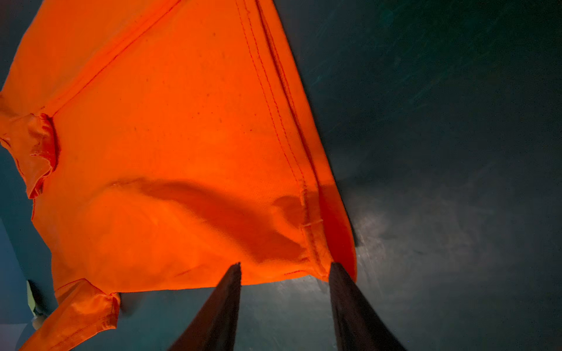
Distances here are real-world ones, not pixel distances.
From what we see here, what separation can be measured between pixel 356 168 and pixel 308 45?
8.1 cm

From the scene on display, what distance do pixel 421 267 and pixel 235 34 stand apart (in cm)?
19.3

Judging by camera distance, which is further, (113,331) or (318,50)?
(113,331)

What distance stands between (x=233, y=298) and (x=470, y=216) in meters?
0.13

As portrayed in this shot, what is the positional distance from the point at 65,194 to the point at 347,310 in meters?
0.42

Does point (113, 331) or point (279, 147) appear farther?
point (113, 331)

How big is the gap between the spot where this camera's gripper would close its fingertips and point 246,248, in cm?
6.2

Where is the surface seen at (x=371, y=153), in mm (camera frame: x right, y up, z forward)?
(56, 6, 124)

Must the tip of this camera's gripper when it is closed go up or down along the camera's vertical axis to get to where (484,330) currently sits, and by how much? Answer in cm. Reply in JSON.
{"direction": "down", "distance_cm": 4.1}

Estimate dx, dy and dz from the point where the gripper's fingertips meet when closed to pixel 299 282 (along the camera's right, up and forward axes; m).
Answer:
(0.016, -0.040, 0.067)

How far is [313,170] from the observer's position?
139mm

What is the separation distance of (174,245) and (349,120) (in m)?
0.21

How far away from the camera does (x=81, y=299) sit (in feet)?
0.93

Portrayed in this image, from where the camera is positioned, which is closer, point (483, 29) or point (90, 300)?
point (483, 29)

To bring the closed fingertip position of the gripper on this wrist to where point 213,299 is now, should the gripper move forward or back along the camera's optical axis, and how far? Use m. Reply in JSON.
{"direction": "back", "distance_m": 0.024}

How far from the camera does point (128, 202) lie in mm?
222

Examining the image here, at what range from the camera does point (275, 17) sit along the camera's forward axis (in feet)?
0.43

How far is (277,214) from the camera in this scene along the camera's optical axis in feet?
0.49

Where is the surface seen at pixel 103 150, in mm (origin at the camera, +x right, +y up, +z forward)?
(-213, 16, 235)

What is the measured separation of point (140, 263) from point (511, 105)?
0.35m

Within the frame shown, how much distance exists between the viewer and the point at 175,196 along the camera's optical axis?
0.593 ft

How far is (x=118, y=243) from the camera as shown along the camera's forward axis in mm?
258

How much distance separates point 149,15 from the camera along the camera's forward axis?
0.552 feet

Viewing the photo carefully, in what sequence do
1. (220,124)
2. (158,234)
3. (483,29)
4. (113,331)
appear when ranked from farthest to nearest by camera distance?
(113,331), (158,234), (220,124), (483,29)

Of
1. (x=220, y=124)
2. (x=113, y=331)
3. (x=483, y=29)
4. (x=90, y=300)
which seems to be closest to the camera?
(x=483, y=29)

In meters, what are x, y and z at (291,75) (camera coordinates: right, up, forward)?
(0.006, 0.057, 0.133)

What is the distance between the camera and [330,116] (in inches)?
5.12
